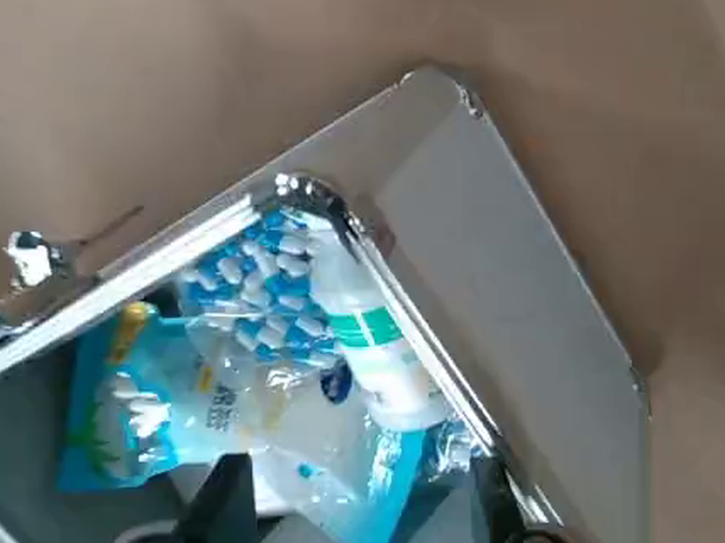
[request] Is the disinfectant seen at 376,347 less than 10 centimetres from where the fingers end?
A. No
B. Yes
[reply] B
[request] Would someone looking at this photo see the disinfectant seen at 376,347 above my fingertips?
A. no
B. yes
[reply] B
